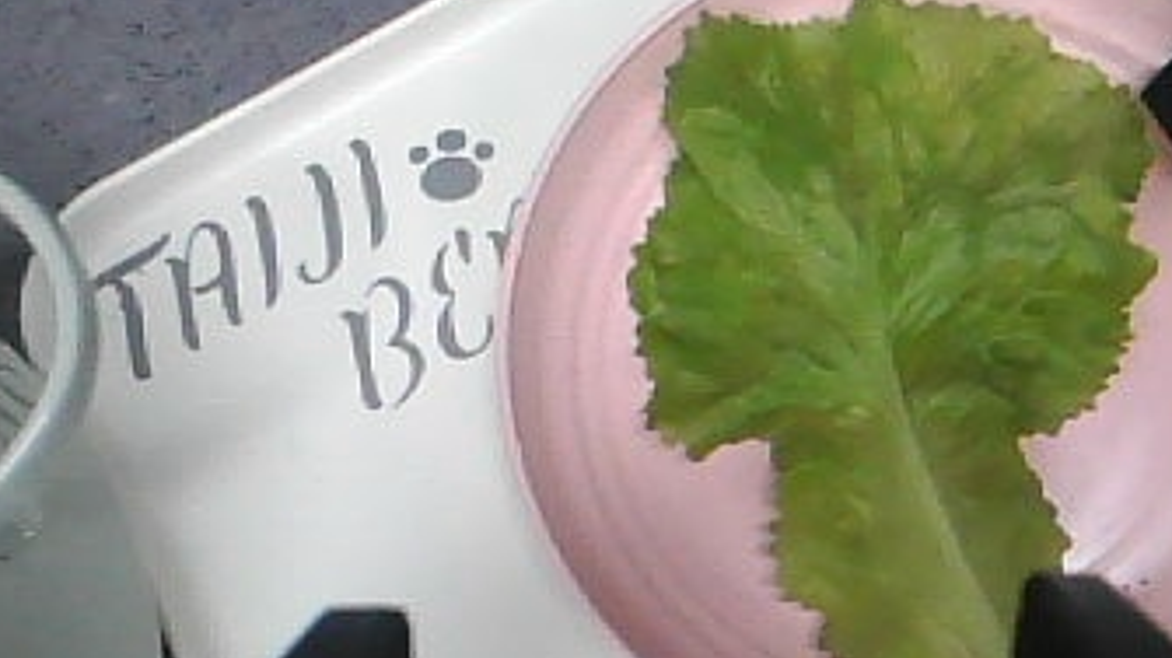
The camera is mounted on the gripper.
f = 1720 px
To blur out the lettuce leaf for privacy, which half of the image can stay sharp, right or left? Answer: left
If the camera panned left, would the lettuce leaf's distance from the centre of the view grow? Answer: yes
